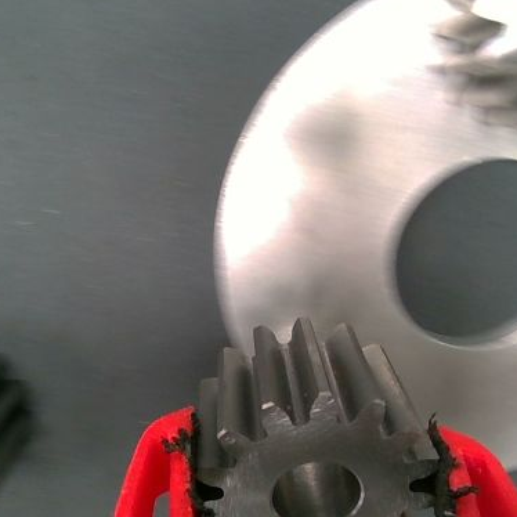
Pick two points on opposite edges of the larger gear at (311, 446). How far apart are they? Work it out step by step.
Real span ≈ 3.5 cm
Edge pixels: (198, 467), (422, 427)
Span in the image = √((422 − 198)² + (467 − 427)²) = 228 px
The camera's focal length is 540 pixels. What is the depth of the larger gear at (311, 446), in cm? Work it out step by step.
Distance from the camera = focal length × real span / span in the image = 540 × 3.5 / 228 = 8.3 cm
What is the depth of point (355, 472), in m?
0.09
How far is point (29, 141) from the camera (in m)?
0.13
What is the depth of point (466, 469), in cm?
8.2
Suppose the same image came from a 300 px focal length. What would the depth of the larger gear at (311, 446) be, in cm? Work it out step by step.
Distance from the camera = focal length × real span / span in the image = 300 × 3.5 / 228 = 4.6 cm
